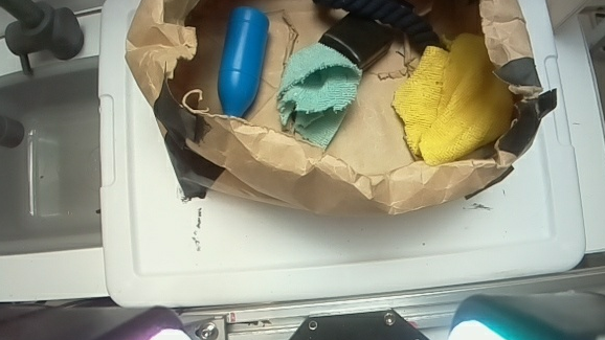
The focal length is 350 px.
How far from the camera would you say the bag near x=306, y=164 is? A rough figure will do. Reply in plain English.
Close to 179 mm.

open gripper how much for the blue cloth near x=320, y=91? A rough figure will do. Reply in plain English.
I'd put it at 56 mm.

